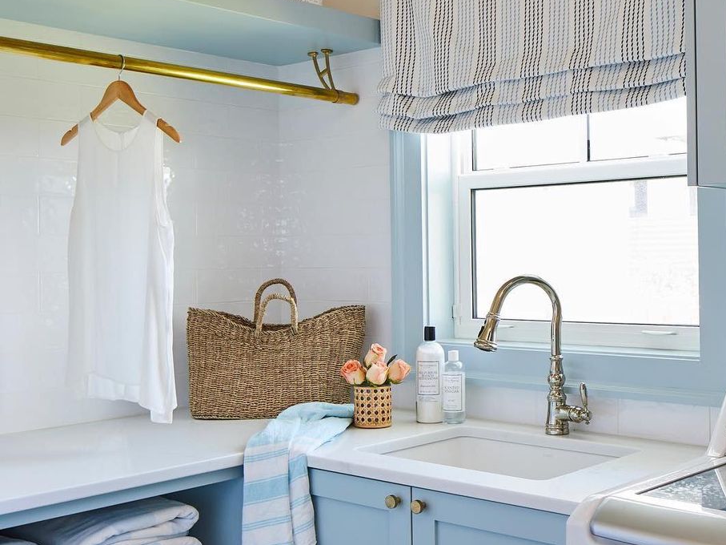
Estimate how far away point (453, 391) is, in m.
2.51
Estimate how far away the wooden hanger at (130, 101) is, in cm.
225.8
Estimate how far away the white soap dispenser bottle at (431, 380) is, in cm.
254.7
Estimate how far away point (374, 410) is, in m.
2.49
